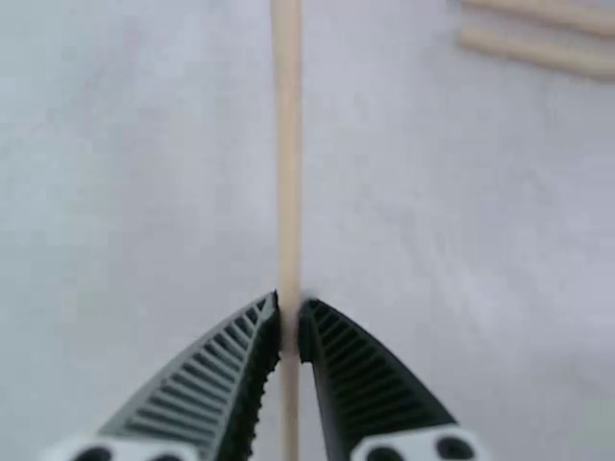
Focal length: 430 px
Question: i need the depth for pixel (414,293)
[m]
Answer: Around 0.161 m.

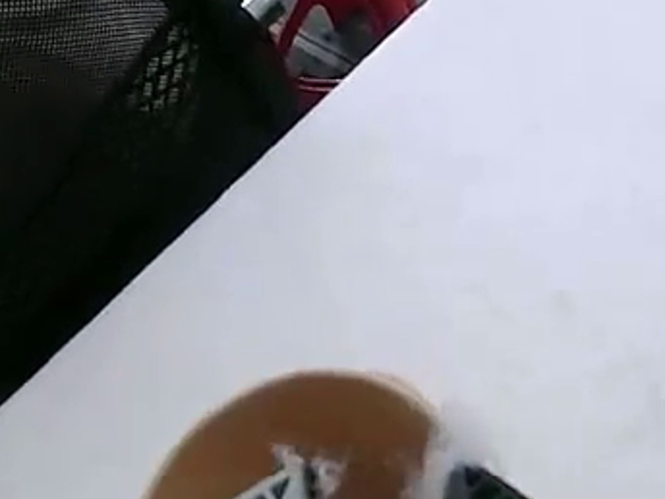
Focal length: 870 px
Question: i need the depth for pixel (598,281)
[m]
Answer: Around 0.373 m.

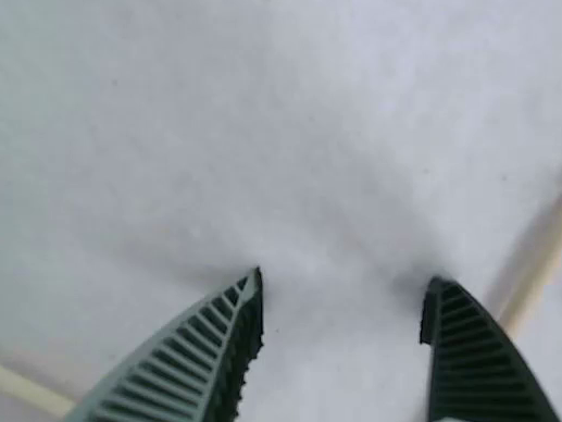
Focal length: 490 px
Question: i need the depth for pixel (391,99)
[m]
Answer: Around 0.122 m.

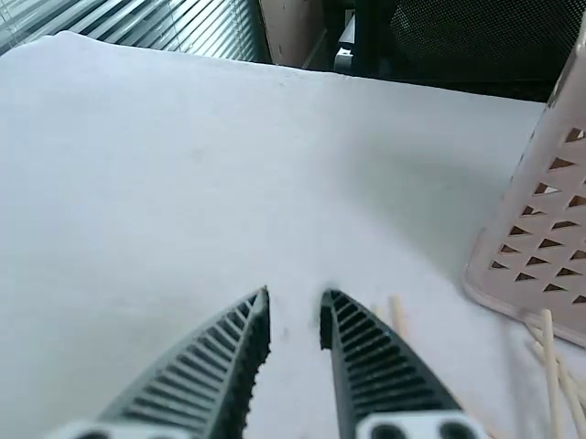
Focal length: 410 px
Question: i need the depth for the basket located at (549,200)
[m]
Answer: Around 0.203 m.

